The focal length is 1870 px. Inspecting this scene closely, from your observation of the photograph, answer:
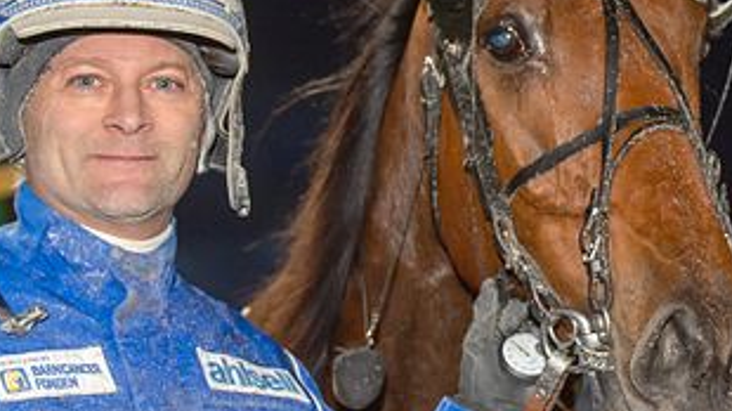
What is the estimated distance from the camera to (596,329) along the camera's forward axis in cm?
289

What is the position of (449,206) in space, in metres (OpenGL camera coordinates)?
(0.16, 0.00, -3.50)

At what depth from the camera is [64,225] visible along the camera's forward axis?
7.36 feet

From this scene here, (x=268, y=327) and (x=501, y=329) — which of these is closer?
(x=501, y=329)

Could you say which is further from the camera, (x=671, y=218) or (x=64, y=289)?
(x=671, y=218)

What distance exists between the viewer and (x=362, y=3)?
155 inches

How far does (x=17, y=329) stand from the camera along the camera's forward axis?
7.05 feet

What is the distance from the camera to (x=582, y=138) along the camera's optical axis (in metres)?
3.03

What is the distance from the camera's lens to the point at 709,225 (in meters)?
2.85

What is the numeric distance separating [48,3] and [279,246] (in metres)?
1.69

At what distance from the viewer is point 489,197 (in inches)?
126

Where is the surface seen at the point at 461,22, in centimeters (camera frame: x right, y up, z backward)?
(17, 32, -328)

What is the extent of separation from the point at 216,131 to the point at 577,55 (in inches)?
28.9

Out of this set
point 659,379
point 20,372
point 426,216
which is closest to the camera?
point 20,372

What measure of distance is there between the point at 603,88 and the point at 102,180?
3.53 ft

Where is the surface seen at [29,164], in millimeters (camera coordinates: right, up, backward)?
(-407, 50, -2297)

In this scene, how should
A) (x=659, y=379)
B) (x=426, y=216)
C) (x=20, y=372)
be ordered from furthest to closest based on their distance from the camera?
(x=426, y=216), (x=659, y=379), (x=20, y=372)

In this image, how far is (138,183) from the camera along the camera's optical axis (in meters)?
2.25

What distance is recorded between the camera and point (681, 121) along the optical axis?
300 centimetres

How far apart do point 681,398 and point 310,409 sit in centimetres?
62

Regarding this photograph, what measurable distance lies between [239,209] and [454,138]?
83cm

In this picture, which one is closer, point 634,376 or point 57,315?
point 57,315

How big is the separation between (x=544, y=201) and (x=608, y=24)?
1.04ft
